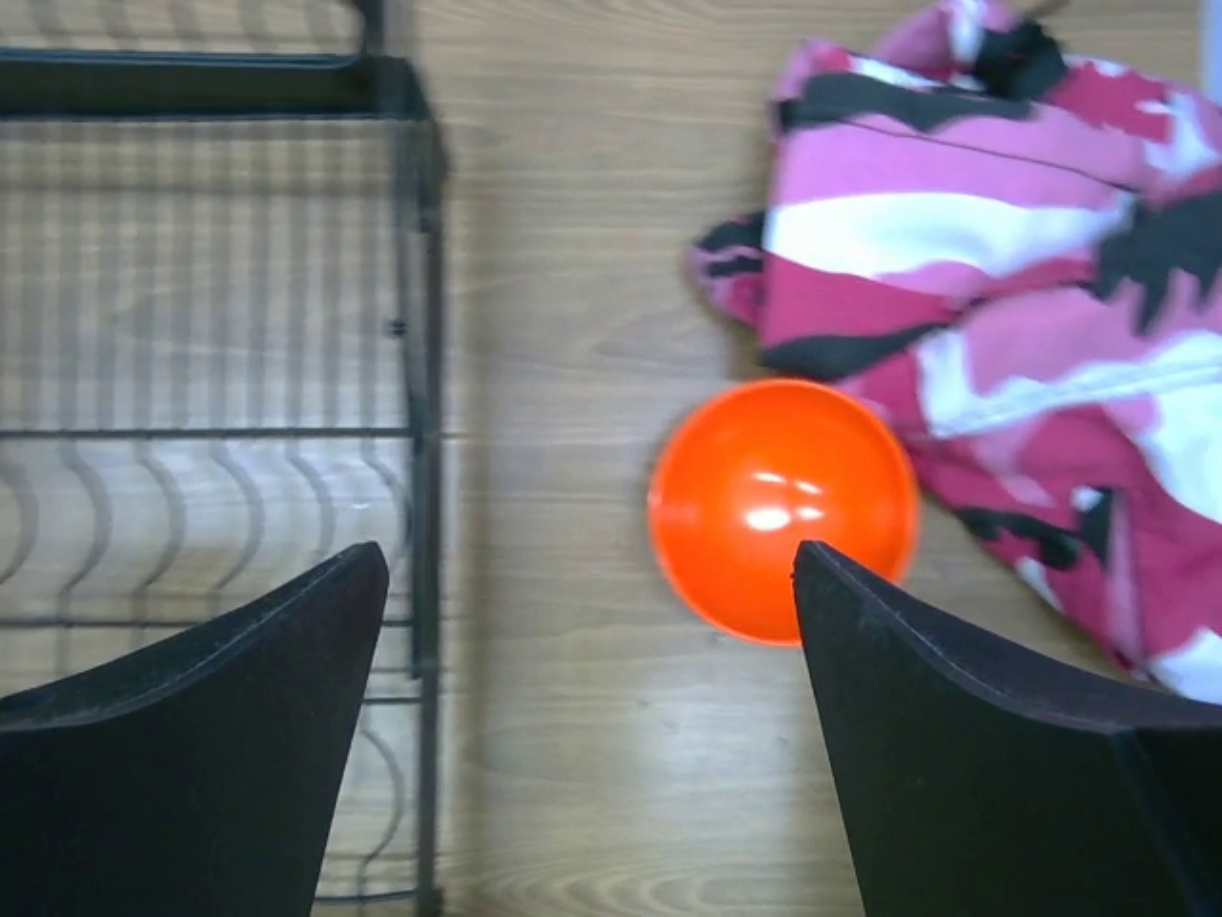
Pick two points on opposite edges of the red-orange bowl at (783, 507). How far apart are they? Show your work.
True size ≈ 11.4 cm
Opposite edges: (664, 576), (892, 437)
Size in pixels = sqrt((892 - 664)^2 + (576 - 437)^2) = 267 px
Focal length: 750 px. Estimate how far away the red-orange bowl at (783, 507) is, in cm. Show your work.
Depth = focal length * true size / size in pixels = 750 * 11.4 / 267 = 32.0 cm
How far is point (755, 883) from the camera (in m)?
0.369
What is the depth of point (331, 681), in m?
0.122
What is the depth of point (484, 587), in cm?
37.0
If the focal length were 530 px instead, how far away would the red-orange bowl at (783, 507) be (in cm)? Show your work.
Depth = focal length * true size / size in pixels = 530 * 11.4 / 267 = 22.6 cm
